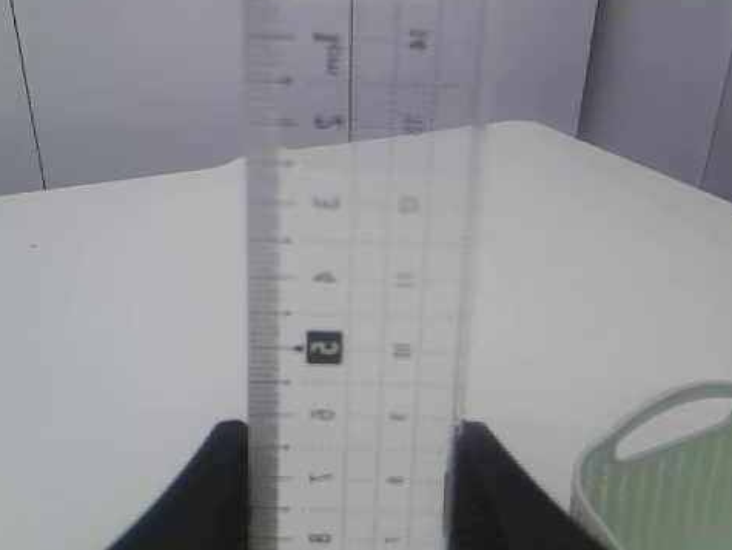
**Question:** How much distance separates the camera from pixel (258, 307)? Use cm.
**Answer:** approximately 10.9 centimetres

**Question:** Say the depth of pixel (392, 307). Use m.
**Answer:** approximately 0.109 metres

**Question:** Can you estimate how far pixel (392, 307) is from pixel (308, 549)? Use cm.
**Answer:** approximately 4.1 centimetres

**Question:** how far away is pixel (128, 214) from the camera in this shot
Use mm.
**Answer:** approximately 718 millimetres

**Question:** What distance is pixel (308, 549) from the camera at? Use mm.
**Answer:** approximately 118 millimetres

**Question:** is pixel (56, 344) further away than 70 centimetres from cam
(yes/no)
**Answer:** no

